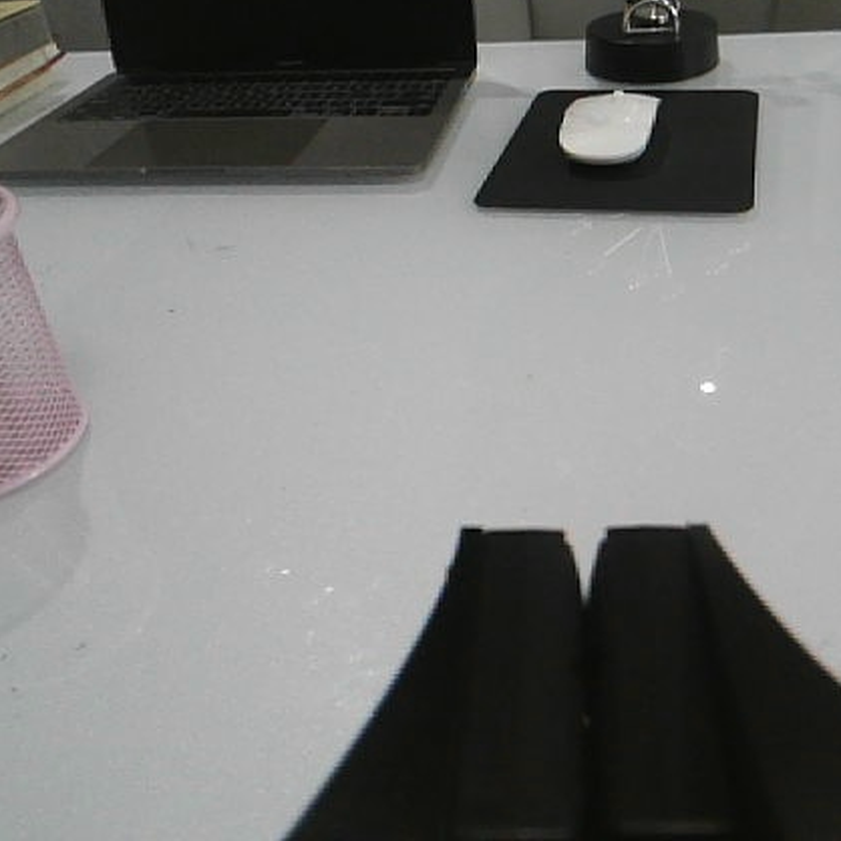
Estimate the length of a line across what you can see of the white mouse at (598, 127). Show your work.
Physical span ≈ 5.7 cm
Edge pixels: (560, 127), (650, 127)
Apparent span = 650 - 560 = 90 px
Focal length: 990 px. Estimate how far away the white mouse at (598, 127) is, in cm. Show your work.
Distance from the camera = focal length · physical span / apparent span = 990 · 5.7 / 90 = 62.7 cm
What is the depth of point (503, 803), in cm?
7.4
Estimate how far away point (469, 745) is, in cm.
8.0
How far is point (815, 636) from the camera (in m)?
0.305
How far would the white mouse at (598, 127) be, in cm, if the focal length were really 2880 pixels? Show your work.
Distance from the camera = focal length · physical span / apparent span = 2880 · 5.7 / 90 = 182.4 cm
